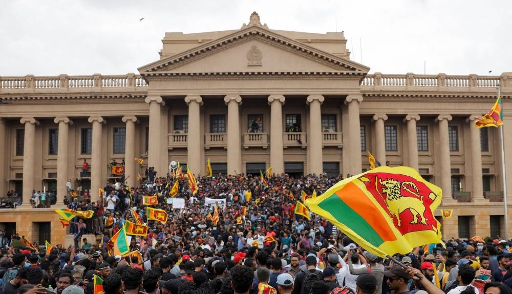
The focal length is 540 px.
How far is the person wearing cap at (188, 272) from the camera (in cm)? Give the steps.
Edge pixels: (190, 260), (187, 281)
Physical size ≈ 37.0 cm
Size in pixels = √((190 - 187)² + (281 - 260)²) = 21 px
Depth = focal length · physical size / size in pixels = 540 · 37.0 / 21 = 951.4 cm
